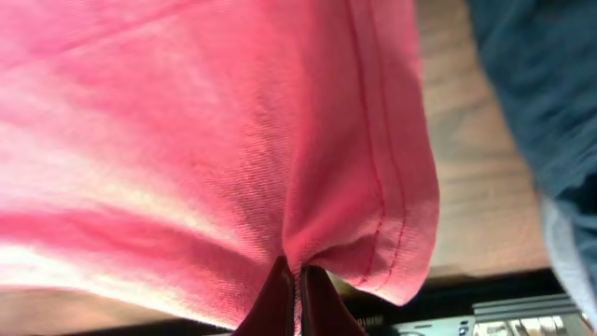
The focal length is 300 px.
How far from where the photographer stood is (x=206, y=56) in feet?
0.376

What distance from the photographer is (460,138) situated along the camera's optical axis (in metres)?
0.155

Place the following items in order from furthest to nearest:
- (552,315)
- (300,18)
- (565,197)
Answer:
(552,315)
(565,197)
(300,18)

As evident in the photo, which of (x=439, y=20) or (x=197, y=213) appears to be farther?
(x=197, y=213)

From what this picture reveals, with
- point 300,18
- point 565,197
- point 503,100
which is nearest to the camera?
point 300,18

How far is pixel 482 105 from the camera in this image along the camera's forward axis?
0.464 feet

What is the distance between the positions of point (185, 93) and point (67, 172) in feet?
0.265

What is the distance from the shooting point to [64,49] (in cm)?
11.5

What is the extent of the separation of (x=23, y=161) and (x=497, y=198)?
265mm

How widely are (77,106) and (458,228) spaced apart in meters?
0.236

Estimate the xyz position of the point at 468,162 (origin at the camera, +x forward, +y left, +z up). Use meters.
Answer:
(0.168, -0.096, 0.002)

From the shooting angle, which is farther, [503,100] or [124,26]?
[503,100]

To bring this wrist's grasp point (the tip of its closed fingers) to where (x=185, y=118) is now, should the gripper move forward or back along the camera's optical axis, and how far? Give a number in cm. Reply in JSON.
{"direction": "forward", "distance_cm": 3.6}

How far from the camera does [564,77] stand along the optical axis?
0.401 feet

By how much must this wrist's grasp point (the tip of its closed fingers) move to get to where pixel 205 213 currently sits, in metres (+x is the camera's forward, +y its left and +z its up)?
(0.061, 0.046, 0.011)

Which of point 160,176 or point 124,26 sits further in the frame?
point 160,176

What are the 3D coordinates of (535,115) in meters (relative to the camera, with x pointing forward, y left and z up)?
(0.135, -0.108, 0.023)

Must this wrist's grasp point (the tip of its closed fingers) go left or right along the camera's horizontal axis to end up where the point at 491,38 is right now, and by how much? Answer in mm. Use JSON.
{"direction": "right", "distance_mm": 77}

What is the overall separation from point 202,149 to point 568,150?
0.169 metres

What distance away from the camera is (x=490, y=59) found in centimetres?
12.4

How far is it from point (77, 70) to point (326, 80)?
9.9 cm

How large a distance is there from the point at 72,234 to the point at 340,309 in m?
0.183

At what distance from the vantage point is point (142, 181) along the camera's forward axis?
15.0cm

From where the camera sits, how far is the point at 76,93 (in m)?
0.126

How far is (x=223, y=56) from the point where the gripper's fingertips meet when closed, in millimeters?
84

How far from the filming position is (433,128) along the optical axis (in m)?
0.151

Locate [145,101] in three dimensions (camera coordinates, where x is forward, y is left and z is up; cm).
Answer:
(12.7, 6.4, 2.8)
